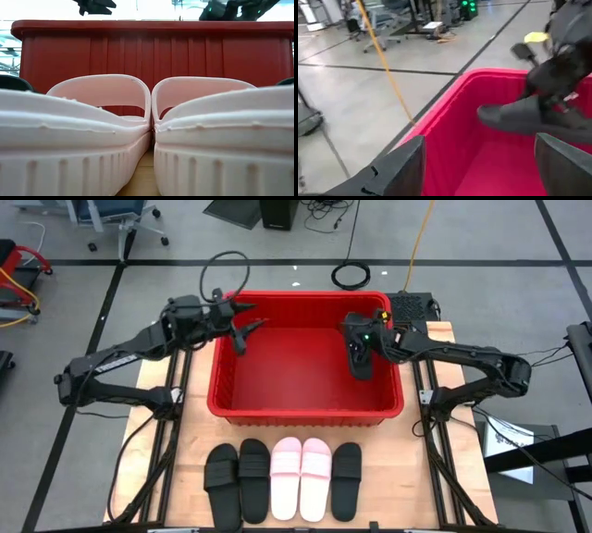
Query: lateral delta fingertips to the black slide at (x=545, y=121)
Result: Roughly 138 mm right for the black slide at (x=545, y=121).
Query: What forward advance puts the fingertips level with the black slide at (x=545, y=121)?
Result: The black slide at (x=545, y=121): 277 mm.
